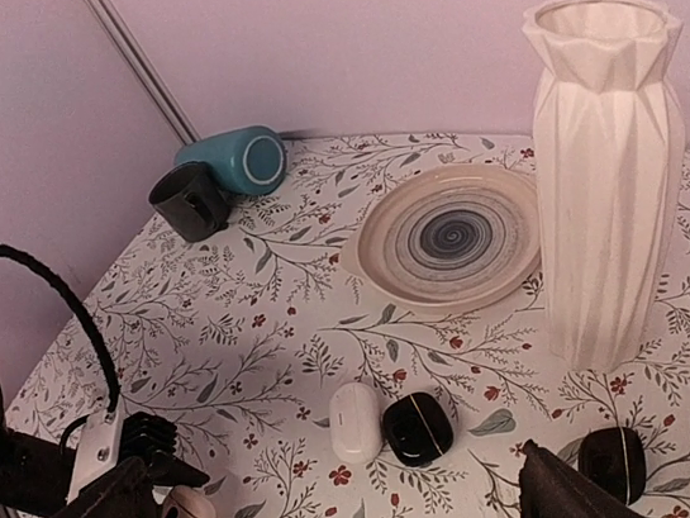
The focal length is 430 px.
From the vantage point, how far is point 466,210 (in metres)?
0.423

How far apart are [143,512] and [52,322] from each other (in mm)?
744

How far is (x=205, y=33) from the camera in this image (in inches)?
23.53

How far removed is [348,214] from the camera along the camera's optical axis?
50.8 centimetres

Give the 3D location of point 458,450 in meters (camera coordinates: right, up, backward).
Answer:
(0.082, -0.135, -0.280)

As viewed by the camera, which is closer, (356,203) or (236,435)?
(236,435)

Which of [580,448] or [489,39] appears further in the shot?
[489,39]

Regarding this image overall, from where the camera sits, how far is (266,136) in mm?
574

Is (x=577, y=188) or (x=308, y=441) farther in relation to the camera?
(x=308, y=441)

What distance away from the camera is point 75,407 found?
0.467 meters

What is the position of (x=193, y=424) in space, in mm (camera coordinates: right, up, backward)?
(-148, -162, -384)

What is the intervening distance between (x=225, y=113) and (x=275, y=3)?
10.91 inches

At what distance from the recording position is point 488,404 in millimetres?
295

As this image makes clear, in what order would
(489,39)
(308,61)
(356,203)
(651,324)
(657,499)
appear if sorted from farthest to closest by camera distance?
1. (308,61)
2. (356,203)
3. (489,39)
4. (651,324)
5. (657,499)

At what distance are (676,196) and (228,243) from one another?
51.2cm

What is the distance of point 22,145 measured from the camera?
22.43 inches

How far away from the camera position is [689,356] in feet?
0.803

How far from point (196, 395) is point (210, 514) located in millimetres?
151

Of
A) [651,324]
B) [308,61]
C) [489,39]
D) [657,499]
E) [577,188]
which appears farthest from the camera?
[308,61]

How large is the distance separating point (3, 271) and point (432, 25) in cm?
74.7

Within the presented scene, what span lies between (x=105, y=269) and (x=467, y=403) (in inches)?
27.66

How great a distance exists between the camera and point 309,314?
42.6 centimetres

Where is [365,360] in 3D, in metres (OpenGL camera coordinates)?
(0.018, -0.087, -0.364)
